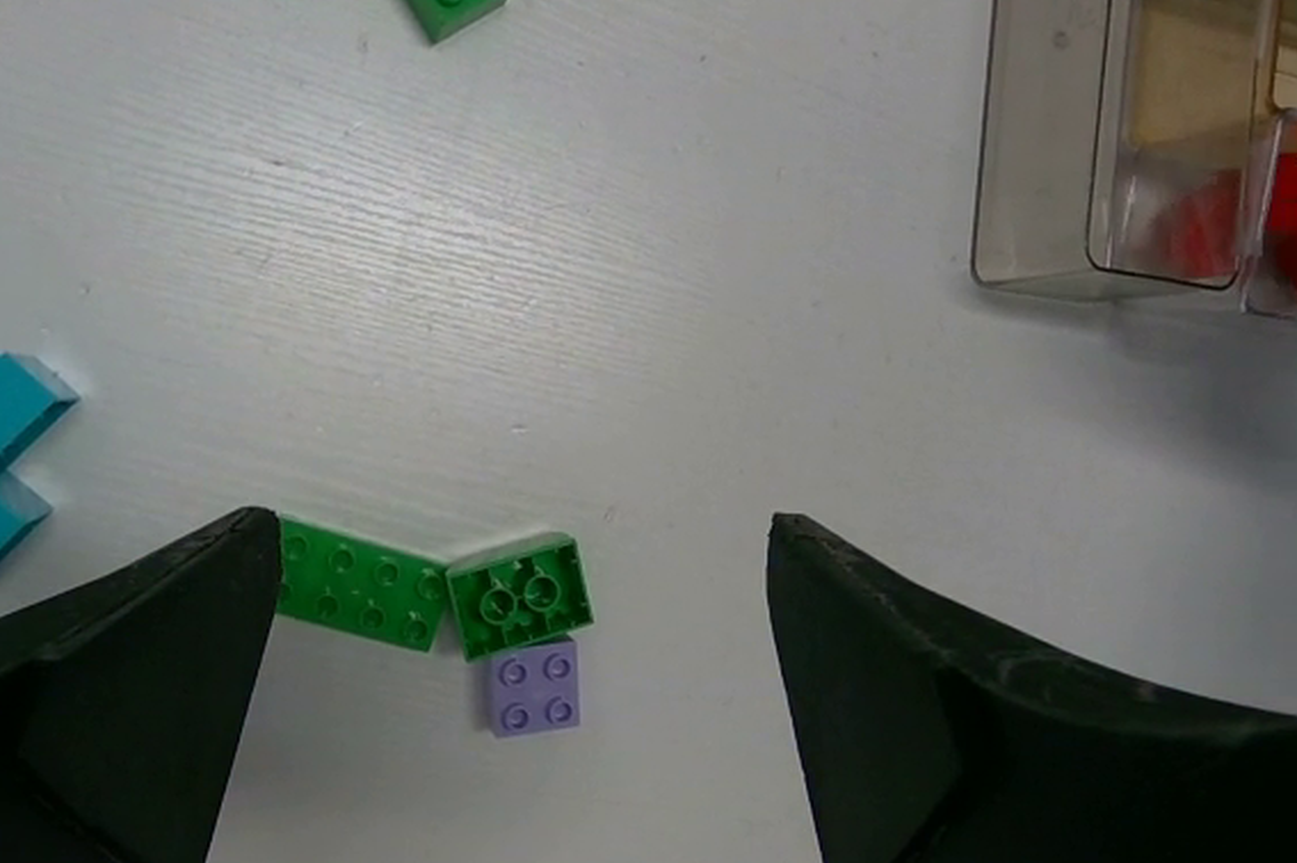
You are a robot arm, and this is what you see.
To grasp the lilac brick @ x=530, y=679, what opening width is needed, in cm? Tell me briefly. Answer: The span of the lilac brick @ x=530, y=679 from edge to edge is 3.1 centimetres.
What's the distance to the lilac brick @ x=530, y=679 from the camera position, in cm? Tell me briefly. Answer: Seen from the camera, the lilac brick @ x=530, y=679 lies at a depth of 31.7 centimetres.
